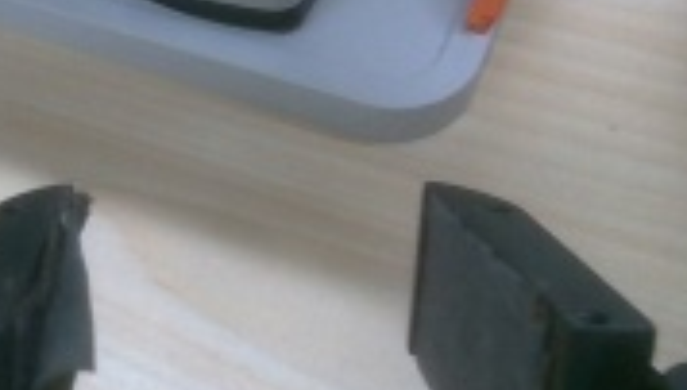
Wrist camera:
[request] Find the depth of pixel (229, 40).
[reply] roughly 8.0 inches
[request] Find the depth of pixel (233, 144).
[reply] roughly 7.9 inches
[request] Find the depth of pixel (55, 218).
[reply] roughly 3.5 inches
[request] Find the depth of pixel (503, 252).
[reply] roughly 3.5 inches
